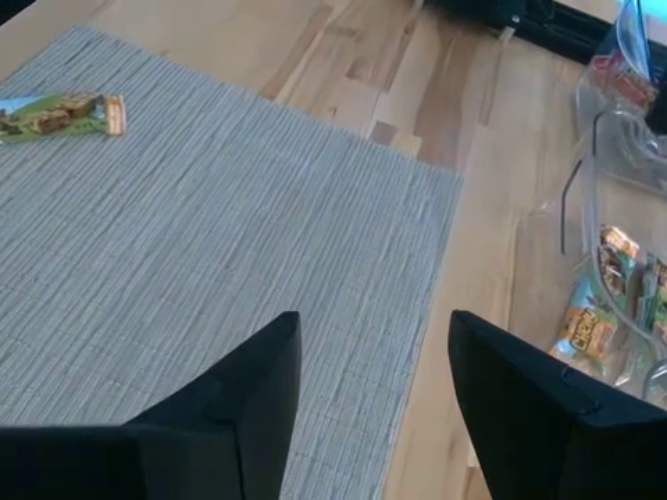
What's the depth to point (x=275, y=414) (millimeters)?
Its depth is about 80 mm.
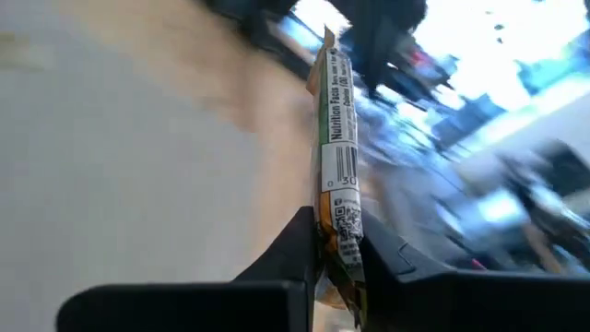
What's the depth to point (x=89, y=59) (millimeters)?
Its depth is about 315 mm.
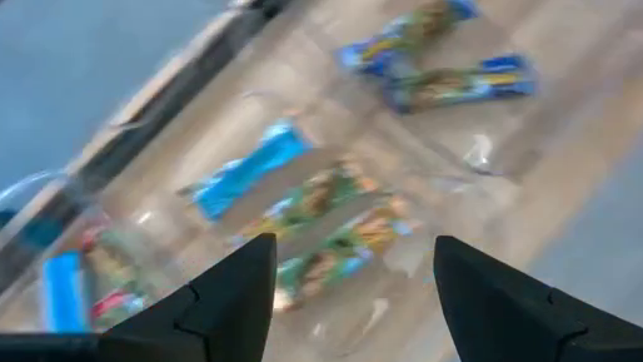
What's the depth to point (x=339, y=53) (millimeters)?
Its depth is about 386 mm.
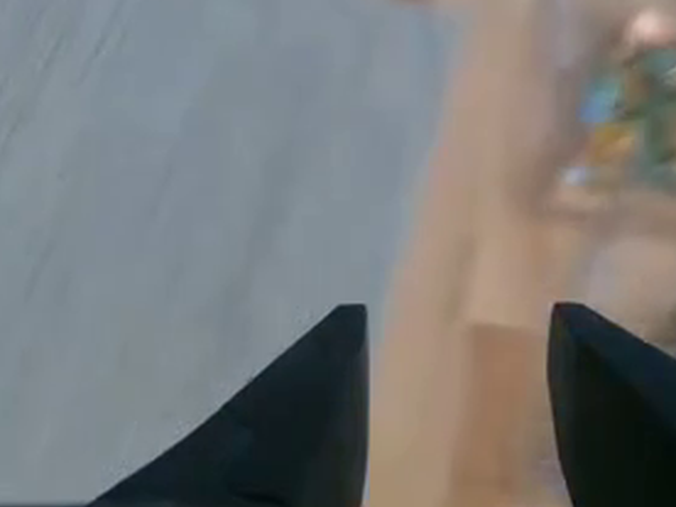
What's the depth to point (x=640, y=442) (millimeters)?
Its depth is about 72 mm.
